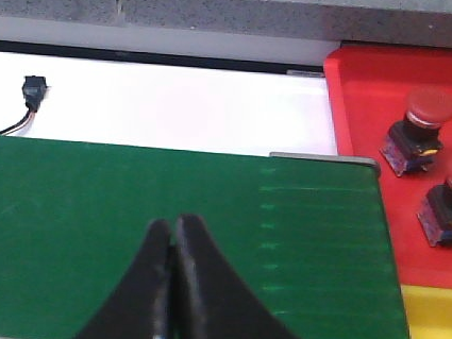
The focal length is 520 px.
### What is the forward (approach-axis) distance from the jaw tips to the yellow tray near (445, 336)? I need it in millimetres. A rough figure will do. Just the number.
189

### According to the camera on the gripper, do we move up or down to point at the yellow tray near (445, 336)?
down

### Give the lateral move that would center the gripper on the small black connector near (32, 89). I need it in millimetres. A rough figure will do.
left by 141

### What's the camera's distance to the small black connector near (32, 89)? I need it in millimetres. A rough figure will do. Just the number.
513

### How far in front of the end effector tip, along its axis, is the green belt near (46, 224)? I need it in millimetres. A rough figure will do. Just the number.
200

### Is the tool tip left of the yellow tray near (445, 336)? Reply YES or NO.
YES.

### What lateral correction lines the TCP up with the red tray near (365, 160)? I need it in millimetres. A rough figure will do.
right by 136

